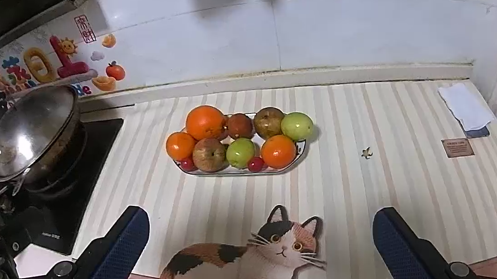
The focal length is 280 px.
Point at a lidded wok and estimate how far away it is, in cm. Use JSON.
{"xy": [35, 130], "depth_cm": 48.0}
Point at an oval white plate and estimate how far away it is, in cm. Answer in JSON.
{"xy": [299, 150], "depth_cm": 53.1}
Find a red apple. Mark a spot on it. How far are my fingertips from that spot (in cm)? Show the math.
Where the fingertips would meet: pixel (260, 206), depth: about 12.9 cm
Red apple: pixel (210, 154), depth: about 51.1 cm
Forward = object depth - fingertip depth = 51.1 - 12.9 = 38.2 cm
Right of the fingertips: about -8.9 cm
Down from the fingertips: about 1.0 cm
Straight-line distance = sqrt(forward^2 + right^2 + down^2) = sqrt(38.2^2 + (-8.9)^2 + 1.0^2) = 39.2 cm
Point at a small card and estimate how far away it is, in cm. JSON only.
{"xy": [458, 148], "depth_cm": 48.9}
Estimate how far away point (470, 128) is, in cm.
49.8
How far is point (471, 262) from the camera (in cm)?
33.1
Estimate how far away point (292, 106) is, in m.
0.651
